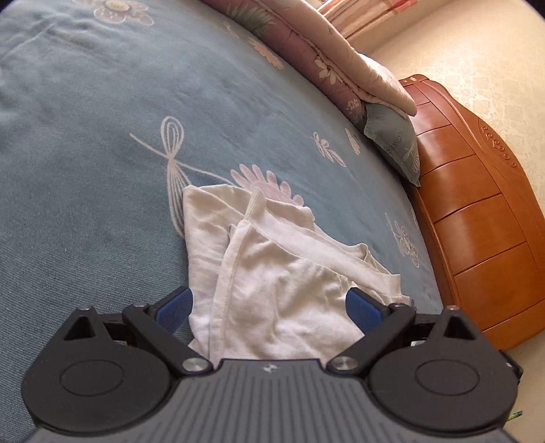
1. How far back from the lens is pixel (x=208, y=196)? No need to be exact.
Approximately 20 centimetres.
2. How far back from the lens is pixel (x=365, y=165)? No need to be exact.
Approximately 76 centimetres.
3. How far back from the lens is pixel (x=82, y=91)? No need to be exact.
Approximately 16 centimetres.
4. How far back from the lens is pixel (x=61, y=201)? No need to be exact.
Approximately 13 centimetres.
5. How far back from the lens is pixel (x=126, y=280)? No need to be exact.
Approximately 15 centimetres.
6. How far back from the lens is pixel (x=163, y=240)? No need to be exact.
Approximately 18 centimetres.
